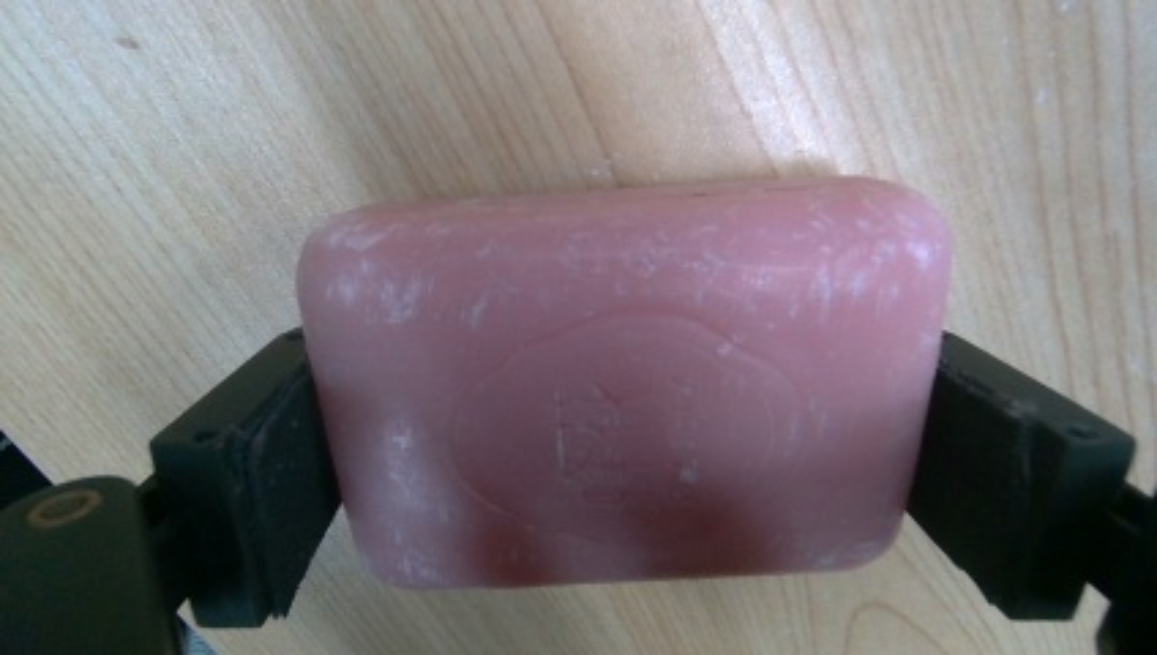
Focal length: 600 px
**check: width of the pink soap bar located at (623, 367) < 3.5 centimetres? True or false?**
False

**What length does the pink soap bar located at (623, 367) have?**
7.1 centimetres

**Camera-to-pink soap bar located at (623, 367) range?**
6.4 centimetres

